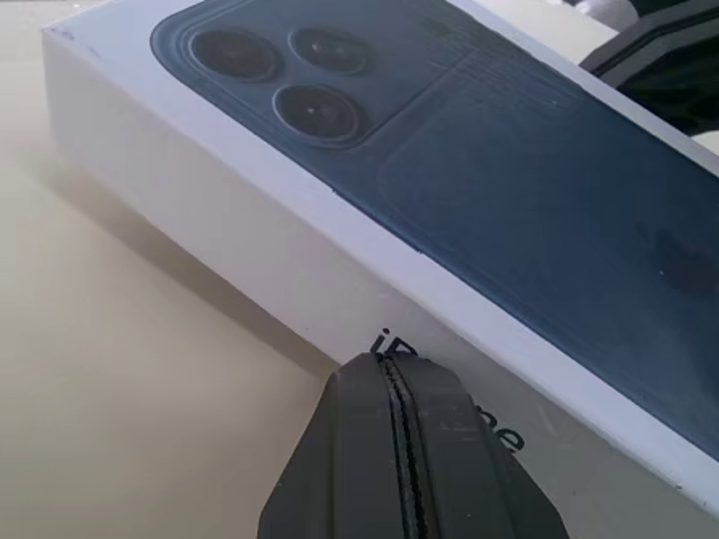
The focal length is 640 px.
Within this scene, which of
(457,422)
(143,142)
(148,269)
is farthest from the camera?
(148,269)

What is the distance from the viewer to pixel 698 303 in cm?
11.5

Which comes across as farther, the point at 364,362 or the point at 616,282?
the point at 616,282

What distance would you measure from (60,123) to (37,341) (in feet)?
0.127

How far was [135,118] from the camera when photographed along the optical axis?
0.100 metres

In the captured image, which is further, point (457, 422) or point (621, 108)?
point (621, 108)

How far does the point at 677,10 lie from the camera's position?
161 mm

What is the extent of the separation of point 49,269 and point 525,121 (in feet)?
0.322

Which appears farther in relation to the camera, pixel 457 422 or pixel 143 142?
pixel 143 142

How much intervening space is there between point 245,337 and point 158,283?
0.79 inches

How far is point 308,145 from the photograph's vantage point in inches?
4.13

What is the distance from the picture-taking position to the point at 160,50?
108 millimetres

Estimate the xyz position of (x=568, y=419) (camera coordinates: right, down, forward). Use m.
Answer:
(0.029, 0.021, 0.088)

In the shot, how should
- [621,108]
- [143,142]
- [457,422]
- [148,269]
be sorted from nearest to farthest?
1. [457,422]
2. [143,142]
3. [148,269]
4. [621,108]

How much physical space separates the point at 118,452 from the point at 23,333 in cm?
2.8

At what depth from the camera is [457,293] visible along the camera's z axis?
0.309 ft

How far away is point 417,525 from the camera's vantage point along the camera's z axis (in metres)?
0.060

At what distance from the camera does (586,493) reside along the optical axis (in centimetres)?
9.3

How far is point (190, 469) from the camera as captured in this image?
93 millimetres

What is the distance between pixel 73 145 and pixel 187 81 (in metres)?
0.025

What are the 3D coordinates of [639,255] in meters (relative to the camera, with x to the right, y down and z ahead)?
(0.051, -0.002, 0.118)

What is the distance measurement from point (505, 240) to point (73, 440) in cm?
7.5

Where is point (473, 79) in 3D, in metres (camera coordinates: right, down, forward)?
(0.024, -0.040, 0.139)
